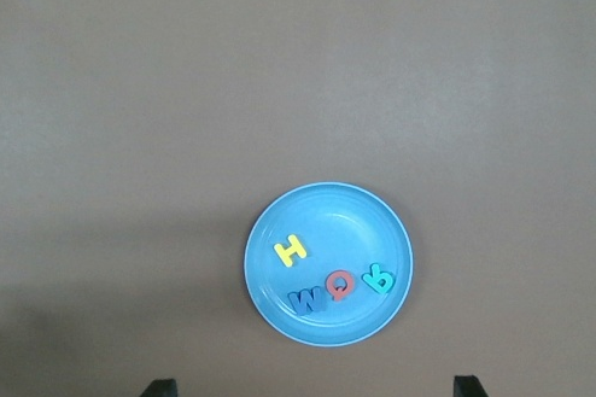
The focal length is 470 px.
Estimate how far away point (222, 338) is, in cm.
57.8
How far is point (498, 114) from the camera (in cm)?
55.3
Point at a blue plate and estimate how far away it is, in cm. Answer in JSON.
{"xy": [345, 217], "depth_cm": 55.9}
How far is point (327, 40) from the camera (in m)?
0.538
